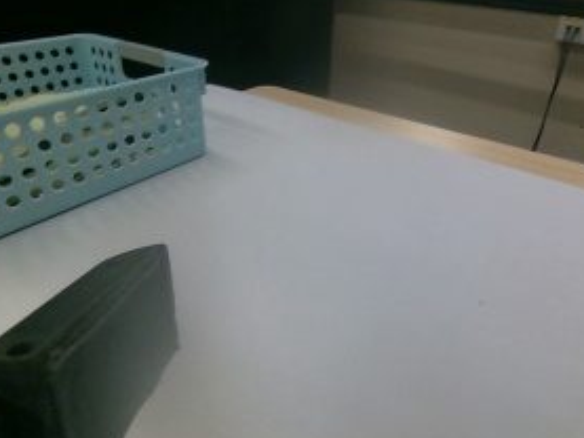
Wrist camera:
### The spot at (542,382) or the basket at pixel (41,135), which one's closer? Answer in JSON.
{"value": "spot at (542,382)"}

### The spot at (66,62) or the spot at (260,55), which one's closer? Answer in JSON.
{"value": "spot at (66,62)"}

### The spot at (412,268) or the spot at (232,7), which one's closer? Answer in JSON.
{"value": "spot at (412,268)"}

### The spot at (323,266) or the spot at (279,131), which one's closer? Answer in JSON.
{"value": "spot at (323,266)"}

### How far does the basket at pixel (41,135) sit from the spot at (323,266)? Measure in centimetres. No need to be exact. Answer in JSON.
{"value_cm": 21}

